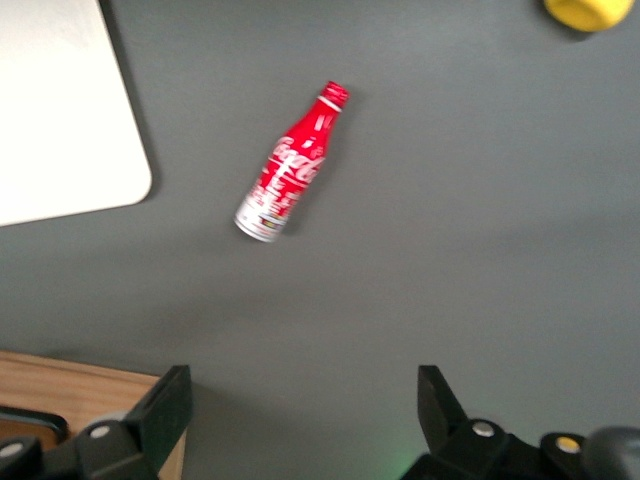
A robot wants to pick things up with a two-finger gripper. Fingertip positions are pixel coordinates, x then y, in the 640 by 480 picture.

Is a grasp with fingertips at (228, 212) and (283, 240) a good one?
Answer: No

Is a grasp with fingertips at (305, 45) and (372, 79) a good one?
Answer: No

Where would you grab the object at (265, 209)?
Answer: [[267, 144], [322, 178]]

